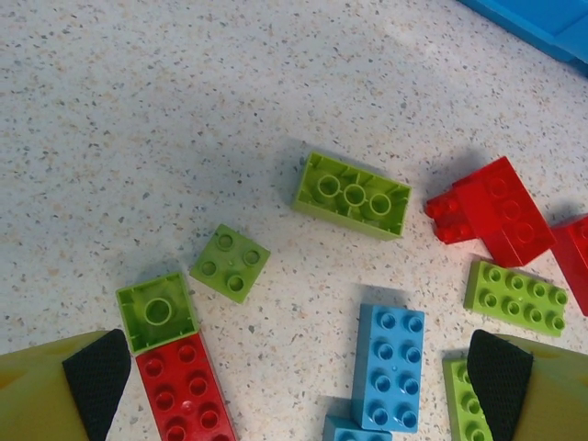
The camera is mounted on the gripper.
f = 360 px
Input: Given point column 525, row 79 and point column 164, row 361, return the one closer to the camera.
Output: point column 164, row 361
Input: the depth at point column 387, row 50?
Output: 25.3 cm
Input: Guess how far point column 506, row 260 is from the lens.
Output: 22.2 cm
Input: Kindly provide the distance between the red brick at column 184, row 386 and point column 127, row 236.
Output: 8.6 cm
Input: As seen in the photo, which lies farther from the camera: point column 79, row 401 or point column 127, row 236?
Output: point column 127, row 236
